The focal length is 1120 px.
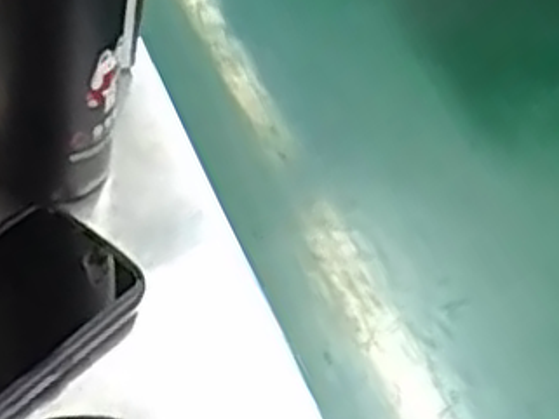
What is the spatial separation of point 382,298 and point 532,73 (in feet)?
0.710

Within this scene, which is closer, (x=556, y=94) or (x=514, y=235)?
(x=514, y=235)

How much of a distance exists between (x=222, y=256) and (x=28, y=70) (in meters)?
0.138

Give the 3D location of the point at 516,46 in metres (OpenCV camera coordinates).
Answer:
(0.151, -0.106, 0.734)

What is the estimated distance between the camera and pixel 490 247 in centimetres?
62.1

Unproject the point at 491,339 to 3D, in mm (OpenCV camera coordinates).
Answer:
(104, 64, 577)

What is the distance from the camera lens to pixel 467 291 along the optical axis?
0.596 metres

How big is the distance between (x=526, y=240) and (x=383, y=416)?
0.151 meters

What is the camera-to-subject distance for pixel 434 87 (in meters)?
0.700

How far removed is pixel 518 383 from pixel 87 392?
0.209m

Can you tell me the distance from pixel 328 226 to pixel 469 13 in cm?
22.4

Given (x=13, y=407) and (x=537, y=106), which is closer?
(x=13, y=407)

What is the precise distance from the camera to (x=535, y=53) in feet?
2.402

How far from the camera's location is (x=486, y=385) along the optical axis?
0.556 metres

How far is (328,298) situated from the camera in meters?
0.573

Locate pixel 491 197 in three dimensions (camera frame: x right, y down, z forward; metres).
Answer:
(0.119, -0.008, 0.650)

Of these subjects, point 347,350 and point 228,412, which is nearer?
point 228,412

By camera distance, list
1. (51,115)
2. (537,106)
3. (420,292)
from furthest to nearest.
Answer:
(537,106), (420,292), (51,115)

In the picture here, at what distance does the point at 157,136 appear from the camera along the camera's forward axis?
606 millimetres

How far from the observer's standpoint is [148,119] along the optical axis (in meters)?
0.612

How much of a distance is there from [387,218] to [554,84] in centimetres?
16.7

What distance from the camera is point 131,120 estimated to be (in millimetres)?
607

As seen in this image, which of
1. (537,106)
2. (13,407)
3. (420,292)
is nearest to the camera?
(13,407)
